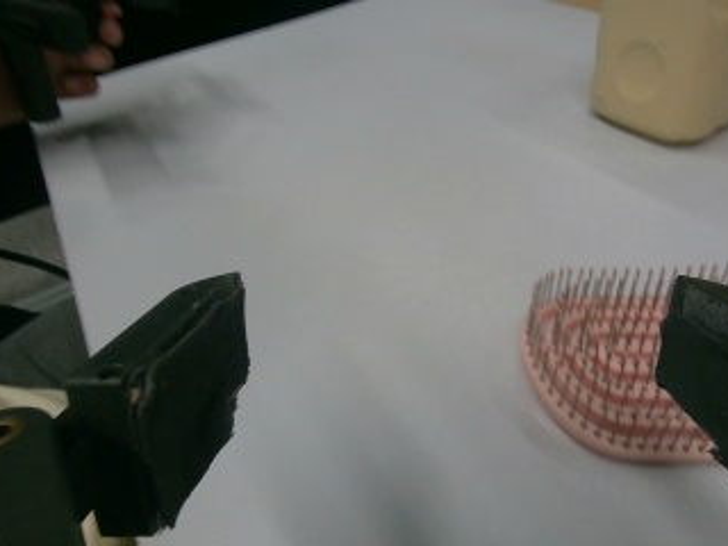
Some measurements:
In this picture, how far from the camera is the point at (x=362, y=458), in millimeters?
177
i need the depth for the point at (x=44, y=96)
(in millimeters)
373
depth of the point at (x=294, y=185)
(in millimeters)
316
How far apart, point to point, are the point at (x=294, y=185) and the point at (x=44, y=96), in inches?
8.2
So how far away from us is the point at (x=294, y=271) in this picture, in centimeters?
25.6
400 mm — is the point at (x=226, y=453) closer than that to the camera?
yes
